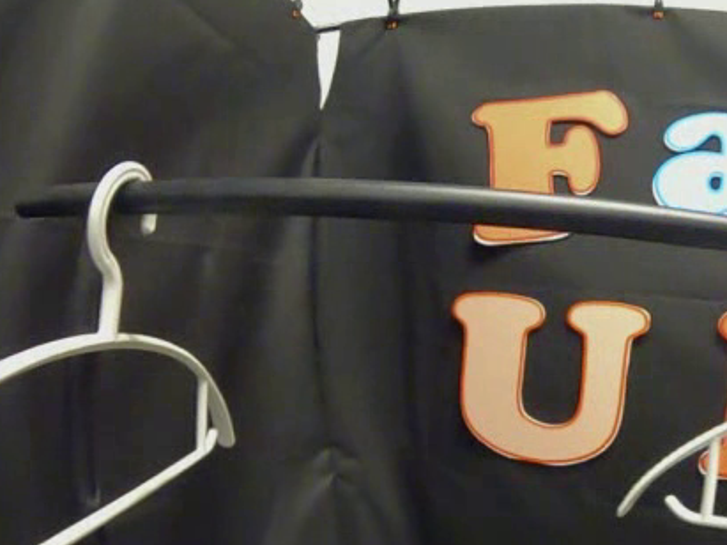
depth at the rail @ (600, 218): 22.8 centimetres.
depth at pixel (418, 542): 100.4 centimetres.
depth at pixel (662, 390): 79.0 centimetres.
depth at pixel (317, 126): 120.2 centimetres.
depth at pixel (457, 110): 108.6 centimetres.
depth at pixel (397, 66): 118.0 centimetres.
